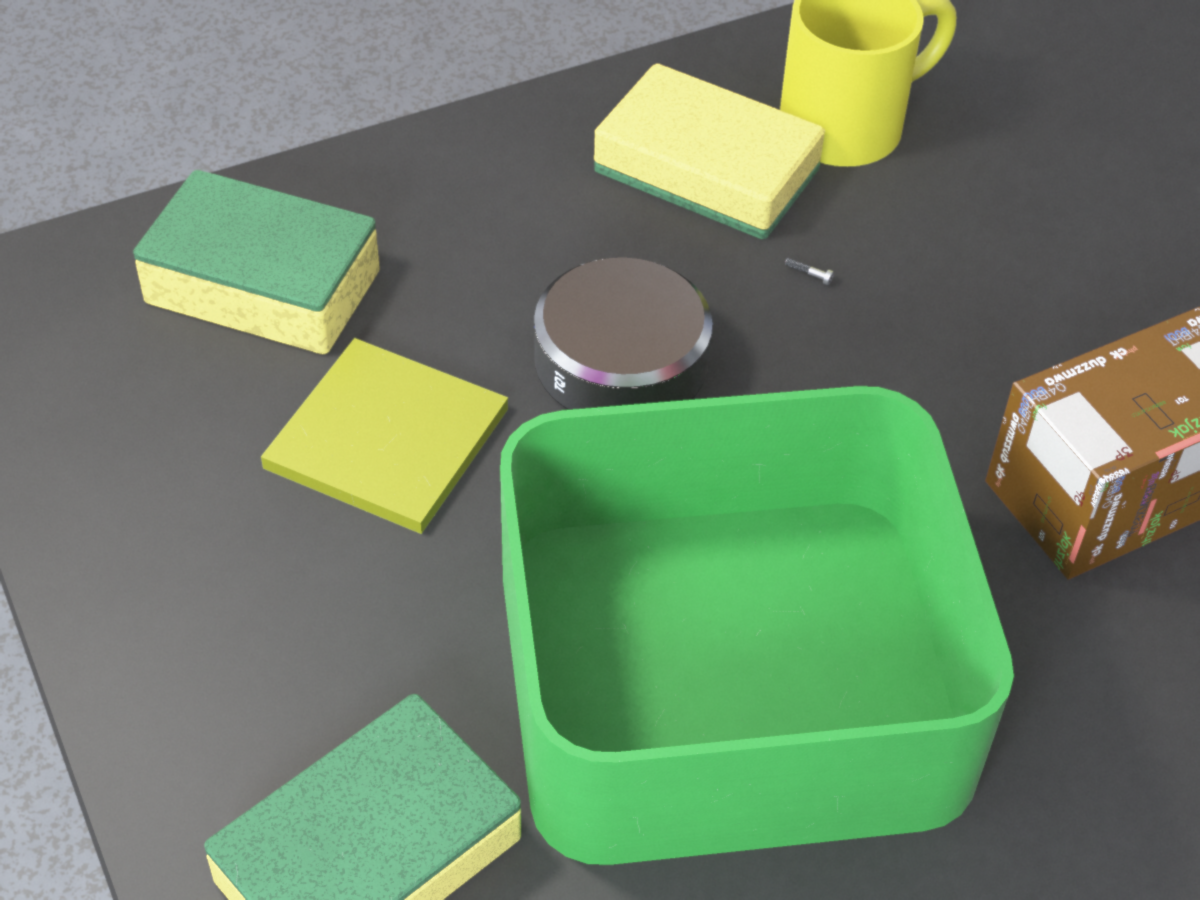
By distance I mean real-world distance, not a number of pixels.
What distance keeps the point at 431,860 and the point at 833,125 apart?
473 mm

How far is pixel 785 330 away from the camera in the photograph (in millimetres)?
950

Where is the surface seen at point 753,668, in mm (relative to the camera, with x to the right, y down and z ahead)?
(66, 94, 817)

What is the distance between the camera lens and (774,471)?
0.851 m

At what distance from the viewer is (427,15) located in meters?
2.169

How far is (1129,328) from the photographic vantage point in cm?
95.6

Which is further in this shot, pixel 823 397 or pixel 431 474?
pixel 431 474

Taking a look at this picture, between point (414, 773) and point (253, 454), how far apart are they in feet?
0.684

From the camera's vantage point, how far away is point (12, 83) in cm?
207.5

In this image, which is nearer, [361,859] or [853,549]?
[361,859]

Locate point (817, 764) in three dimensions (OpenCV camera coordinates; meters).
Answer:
(0.082, 0.119, 0.719)

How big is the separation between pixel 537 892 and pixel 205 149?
4.633 feet

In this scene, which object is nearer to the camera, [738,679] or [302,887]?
[302,887]

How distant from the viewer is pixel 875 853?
2.510 feet

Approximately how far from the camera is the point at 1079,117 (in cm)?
106.0

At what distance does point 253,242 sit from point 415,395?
114mm

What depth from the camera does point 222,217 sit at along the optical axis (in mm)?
939
